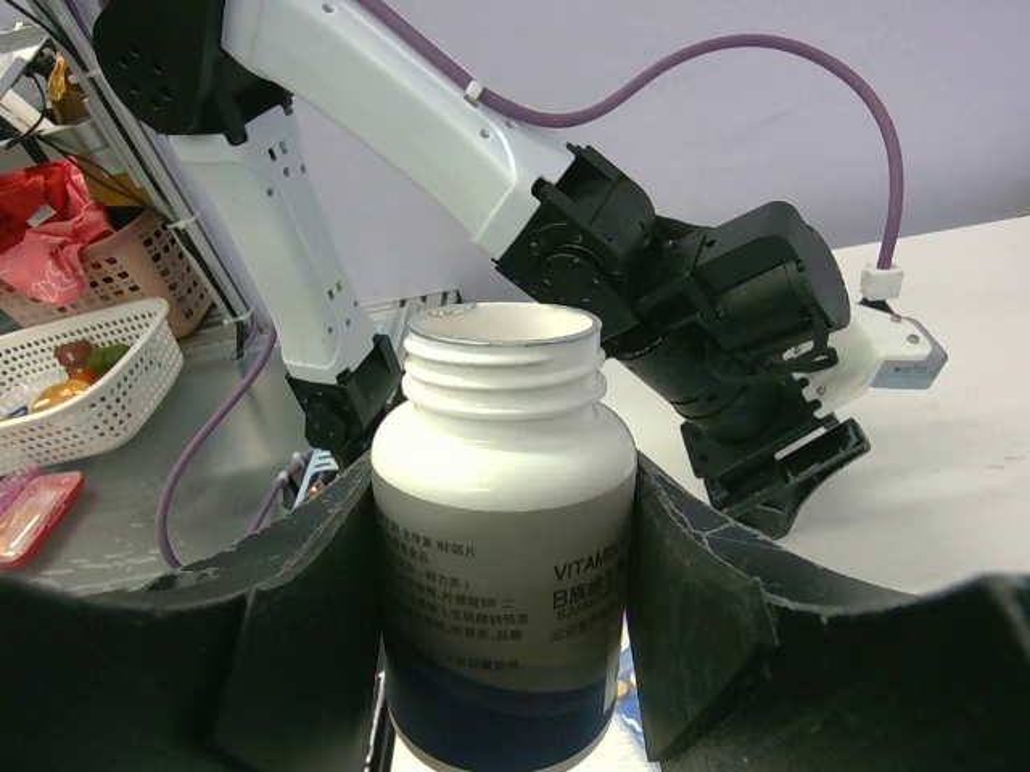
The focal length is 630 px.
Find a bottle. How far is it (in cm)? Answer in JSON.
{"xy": [499, 513], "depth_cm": 9.7}
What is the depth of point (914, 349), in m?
0.338
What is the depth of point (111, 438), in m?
0.710
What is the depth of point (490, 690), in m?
0.108
